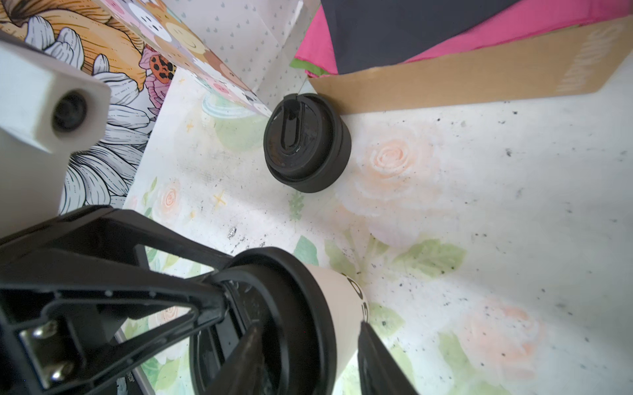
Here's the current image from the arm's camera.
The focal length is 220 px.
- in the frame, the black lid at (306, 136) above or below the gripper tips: above
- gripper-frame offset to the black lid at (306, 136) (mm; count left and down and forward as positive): [6, -51, 147]
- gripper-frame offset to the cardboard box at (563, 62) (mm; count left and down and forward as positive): [-151, -101, 94]
